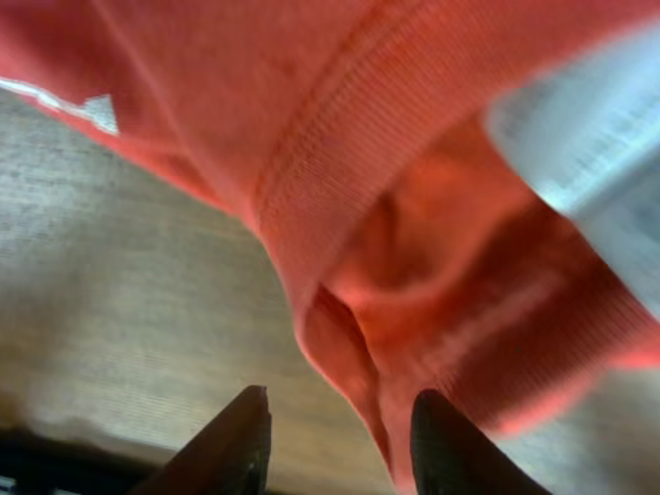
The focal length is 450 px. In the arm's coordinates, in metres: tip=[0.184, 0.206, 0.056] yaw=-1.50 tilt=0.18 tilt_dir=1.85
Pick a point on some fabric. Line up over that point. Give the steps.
Fabric: at (403, 270)
Going straight down, the gripper lands at: (371, 276)
Gap right in the picture ~ 0.009 m
Gap up in the picture ~ 0.001 m
Picture right, in the arm's axes = (cos(yaw), sin(yaw)) = (cos(-1.50), sin(-1.50)) = (0.071, -0.997)
Picture up, in the arm's axes = (-sin(yaw), cos(yaw)) = (0.997, 0.071)
Move = gap right * picture right + gap up * picture up = 0.009 * (0.071, -0.997) + 0.001 * (0.997, 0.071) = (0.002, -0.009) m
Target = tip + move = (0.184, 0.206) + (0.002, -0.009) = (0.186, 0.197) m
Length of the move = sqrt(0.002**2 + (-0.009)**2) = 0.009 m
Lined up before moving (within 0.02 m)? 0.009 < 0.02, so yes
